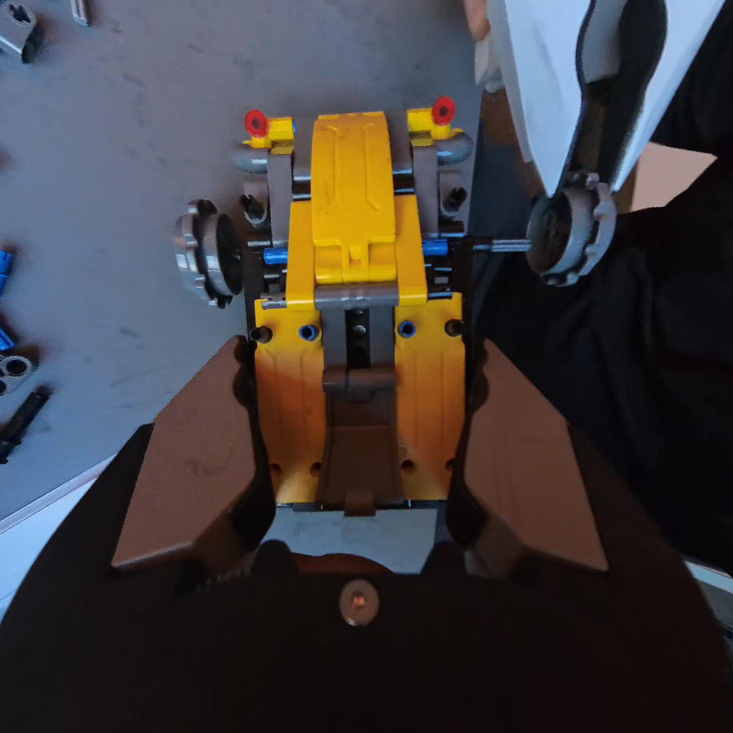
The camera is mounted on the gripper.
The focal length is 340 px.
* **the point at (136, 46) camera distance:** 13 cm
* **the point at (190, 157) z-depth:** 14 cm
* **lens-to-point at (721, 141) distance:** 31 cm
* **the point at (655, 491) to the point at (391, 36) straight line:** 39 cm
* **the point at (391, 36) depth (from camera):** 20 cm
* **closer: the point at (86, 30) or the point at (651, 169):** The point at (86, 30)
